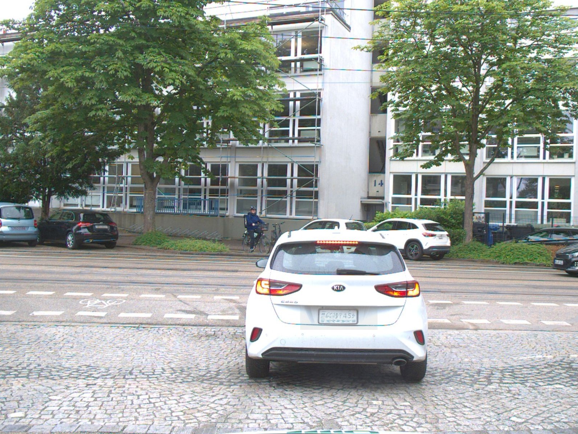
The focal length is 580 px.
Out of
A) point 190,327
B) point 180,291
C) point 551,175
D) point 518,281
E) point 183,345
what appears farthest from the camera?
point 551,175

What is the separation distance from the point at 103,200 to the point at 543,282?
94.8 ft

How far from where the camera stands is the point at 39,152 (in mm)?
26539

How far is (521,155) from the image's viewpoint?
35349mm

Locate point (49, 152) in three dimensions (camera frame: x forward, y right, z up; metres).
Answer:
(26.74, -10.87, 2.82)

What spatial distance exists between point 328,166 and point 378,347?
86.7ft

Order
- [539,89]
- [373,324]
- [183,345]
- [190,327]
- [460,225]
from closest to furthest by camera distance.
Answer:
[373,324] < [183,345] < [190,327] < [539,89] < [460,225]

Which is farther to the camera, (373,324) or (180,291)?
(180,291)

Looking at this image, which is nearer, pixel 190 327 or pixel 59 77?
pixel 190 327

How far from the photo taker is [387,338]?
516cm

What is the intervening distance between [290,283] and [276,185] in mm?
33080

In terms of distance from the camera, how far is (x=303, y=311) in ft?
17.4

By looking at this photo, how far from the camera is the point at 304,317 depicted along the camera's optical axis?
5.27 metres

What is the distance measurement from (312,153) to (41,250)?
1505 centimetres

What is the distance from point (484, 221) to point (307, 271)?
33.0 metres

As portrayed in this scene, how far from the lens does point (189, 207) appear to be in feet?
107

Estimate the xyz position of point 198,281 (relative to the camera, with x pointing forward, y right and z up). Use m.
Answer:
(13.26, -2.05, -1.39)

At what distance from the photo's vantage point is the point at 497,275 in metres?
17.0

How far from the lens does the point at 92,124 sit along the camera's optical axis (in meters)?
24.4

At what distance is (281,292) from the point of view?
17.6ft

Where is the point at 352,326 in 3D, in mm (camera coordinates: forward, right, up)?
(5221, 565, -929)

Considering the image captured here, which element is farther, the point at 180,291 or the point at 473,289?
the point at 473,289

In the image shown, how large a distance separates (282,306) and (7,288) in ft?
27.6
